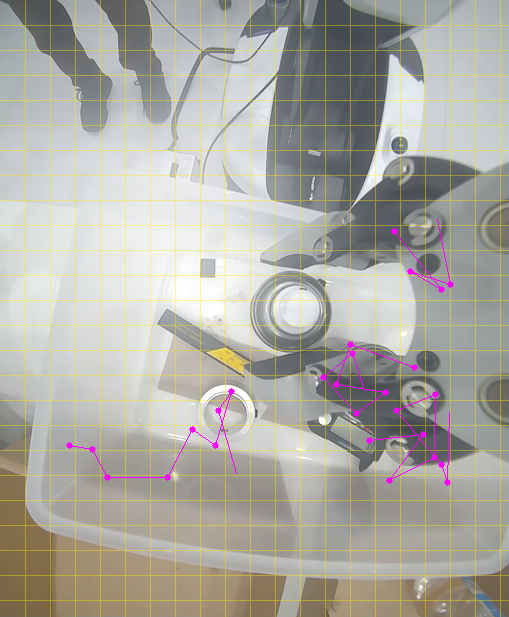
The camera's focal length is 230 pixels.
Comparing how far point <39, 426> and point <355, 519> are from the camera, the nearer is point <39, 426>.
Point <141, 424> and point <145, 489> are 2.8 in apart.
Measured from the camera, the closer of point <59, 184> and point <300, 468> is point <300, 468>.
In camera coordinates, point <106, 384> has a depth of 6.3 in.
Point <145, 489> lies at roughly 5.6 in from the camera.
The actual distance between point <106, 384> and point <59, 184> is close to 46.6 in.
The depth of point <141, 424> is 8.0 in.
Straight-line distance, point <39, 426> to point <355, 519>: 8.0 in.
